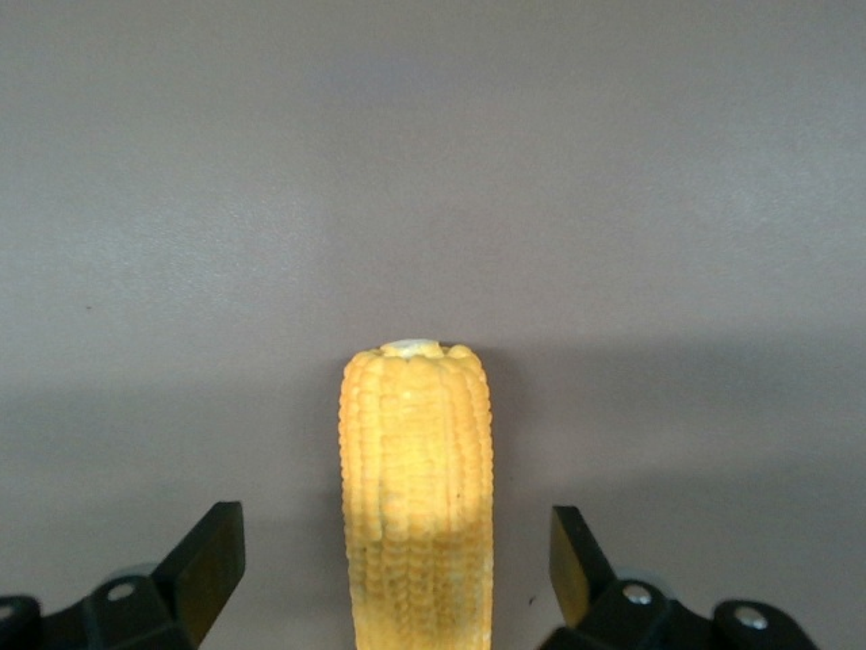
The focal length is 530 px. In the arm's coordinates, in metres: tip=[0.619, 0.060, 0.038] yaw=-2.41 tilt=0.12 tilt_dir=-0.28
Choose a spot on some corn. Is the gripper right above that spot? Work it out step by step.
Corn: pixel (416, 446)
Spot straight below the gripper: (401, 517)
Error right in the image ≈ 0.005 m
Error up in the image ≈ 0.024 m
Image right, in the arm's axes = (cos(yaw), sin(yaw)) = (cos(-2.41), sin(-2.41)) = (-0.744, -0.668)
Image up, in the arm's axes = (-sin(yaw), cos(yaw)) = (0.668, -0.744)
Move = error right * image right + error up * image up = 0.005 * (-0.744, -0.668) + 0.024 * (0.668, -0.744) = (0.012, -0.021) m
New position = tip + move = (0.619, 0.060) + (0.012, -0.021) = (0.631, 0.039) m
Distance to move = sqrt(0.012^2 + (-0.021)^2) = 0.024 m
Lined up (within 0.02 m)? 0.024 >= 0.02, so no
